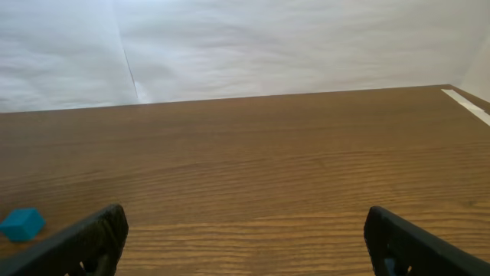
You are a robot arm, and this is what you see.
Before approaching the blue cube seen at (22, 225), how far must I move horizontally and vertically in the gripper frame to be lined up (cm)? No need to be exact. You'd move 26 centimeters to the left and 15 centimeters down.
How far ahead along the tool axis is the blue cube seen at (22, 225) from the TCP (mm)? Roughly 131 millimeters.
